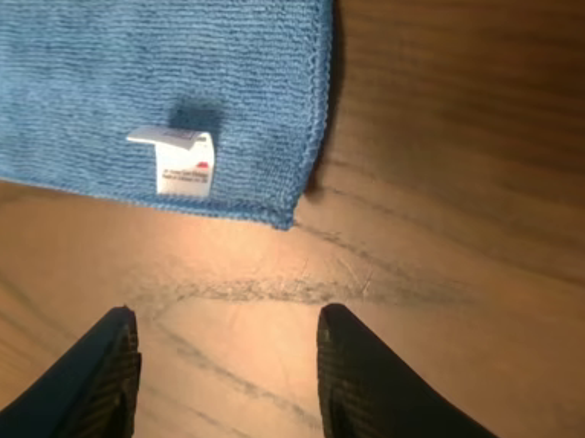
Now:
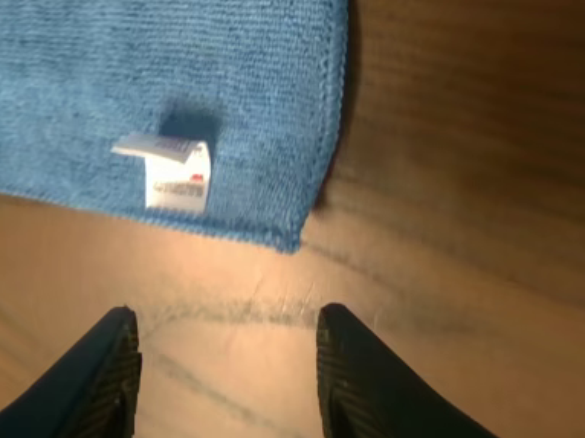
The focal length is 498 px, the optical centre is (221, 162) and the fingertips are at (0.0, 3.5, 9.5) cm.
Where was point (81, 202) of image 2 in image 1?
[99, 190]
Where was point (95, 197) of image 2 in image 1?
[111, 186]
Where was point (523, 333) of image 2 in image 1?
[498, 301]
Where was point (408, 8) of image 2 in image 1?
[385, 10]
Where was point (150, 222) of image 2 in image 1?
[160, 206]
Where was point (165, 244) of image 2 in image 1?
[174, 227]
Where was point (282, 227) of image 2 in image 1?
[277, 206]
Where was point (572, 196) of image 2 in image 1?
[538, 175]
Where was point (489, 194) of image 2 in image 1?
[465, 176]
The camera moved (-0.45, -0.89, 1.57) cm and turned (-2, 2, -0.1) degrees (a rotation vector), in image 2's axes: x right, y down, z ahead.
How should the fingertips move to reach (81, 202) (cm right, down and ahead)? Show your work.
Match in image 1: (99, 190)
Lens distortion: small
Corrected for the turn = (99, 190) rotated by (2, -2, 0.1) degrees = (81, 173)
Disparity in y = 173 - 202 = -29 px
Pixels from centre = 173 - 162 = 11 px
Depth = (focal length × move down - pixels from centre × move ahead) / disparity = (498 × (-0.89) - 11 × 1.57) / (-29) = (-443.22 - 17.27) / (-29) = -460.49 / (-29) = 15.9 cm
Right of the camera = (x - centre x) × depth / focal length = (81 - 221) × 15.9 / 498 = -4.5 cm
Down from the camera = (y - centre y) × depth / focal length = (202 - 162) × 15.9 / 498 = 1.3 cm
Offset = (right, down, depth) - fingertips = (-4.5, 1.3, 15.9) - (0.0, 3.5, 9.5) = (-4.5, -2.2, 6.4) cm
Would the fingertips close on that exact spot? no
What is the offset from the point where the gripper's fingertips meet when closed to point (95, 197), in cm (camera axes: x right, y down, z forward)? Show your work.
Match in image 1: (111, 186)
Lens distortion: small
Corrected for the turn = (111, 186) rotated by (2, -2, 0.1) degrees = (93, 169)
Disparity in y = 169 - 197 = -28 px
Pixels from centre = 169 - 162 = 7 px
Depth = (focal length × move down - pixels from centre × move ahead) / disparity = (498 × (-0.89) - 7 × 1.57) / (-28) = (-443.22 - 10.99) / (-28) = -454.21 / (-28) = 16.2 cm
Right of the camera = (x - centre x) × depth / focal length = (95 - 221) × 16.2 / 498 = -4.1 cm
Down from the camera = (y - centre y) × depth / focal length = (197 - 162) × 16.2 / 498 = 1.1 cm
Offset = (right, down, depth) - fingertips = (-4.1, 1.1, 16.2) - (0.0, 3.5, 9.5) = (-4.1, -2.4, 6.7) cm
Would the fingertips close on that exact spot? no
